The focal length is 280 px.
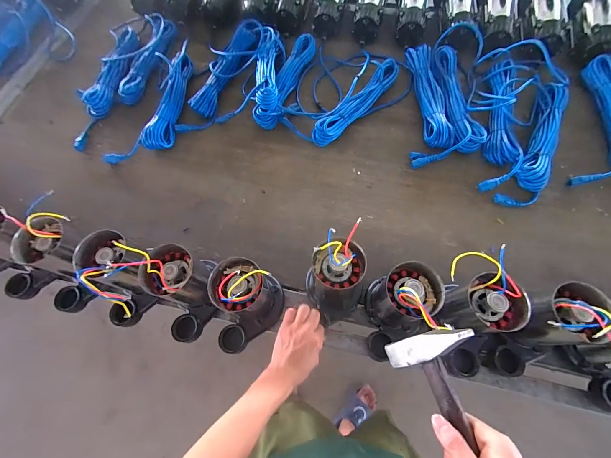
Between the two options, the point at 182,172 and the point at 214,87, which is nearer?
the point at 182,172

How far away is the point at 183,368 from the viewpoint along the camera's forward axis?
1.573 metres

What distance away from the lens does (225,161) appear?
77.5 cm

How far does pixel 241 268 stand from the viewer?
0.510m

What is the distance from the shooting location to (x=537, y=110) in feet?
2.582

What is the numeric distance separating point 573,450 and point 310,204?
1939 mm

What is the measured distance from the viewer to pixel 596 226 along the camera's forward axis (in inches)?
26.25

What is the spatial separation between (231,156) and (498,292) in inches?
26.80

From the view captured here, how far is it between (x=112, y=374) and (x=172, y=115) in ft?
4.675

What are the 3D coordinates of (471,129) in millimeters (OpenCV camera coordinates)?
(429, -258, 731)

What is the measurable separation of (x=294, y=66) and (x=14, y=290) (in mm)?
909

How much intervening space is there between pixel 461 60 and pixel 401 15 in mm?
239

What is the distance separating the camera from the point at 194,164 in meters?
0.782

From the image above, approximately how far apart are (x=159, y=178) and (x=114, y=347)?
1.170m

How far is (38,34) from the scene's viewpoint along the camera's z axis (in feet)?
3.460

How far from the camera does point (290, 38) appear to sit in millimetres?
963

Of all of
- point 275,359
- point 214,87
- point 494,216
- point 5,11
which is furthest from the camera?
point 5,11

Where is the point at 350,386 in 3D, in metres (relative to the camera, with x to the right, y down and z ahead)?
(0.199, 0.705, 1.264)

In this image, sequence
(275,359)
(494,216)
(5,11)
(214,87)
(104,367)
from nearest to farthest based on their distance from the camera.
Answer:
(275,359)
(494,216)
(214,87)
(5,11)
(104,367)

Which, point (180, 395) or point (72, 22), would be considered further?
point (180, 395)

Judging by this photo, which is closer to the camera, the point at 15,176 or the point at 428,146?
the point at 428,146

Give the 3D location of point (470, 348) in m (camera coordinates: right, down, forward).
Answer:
(0.313, 0.228, 0.539)

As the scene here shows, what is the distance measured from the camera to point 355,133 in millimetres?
800
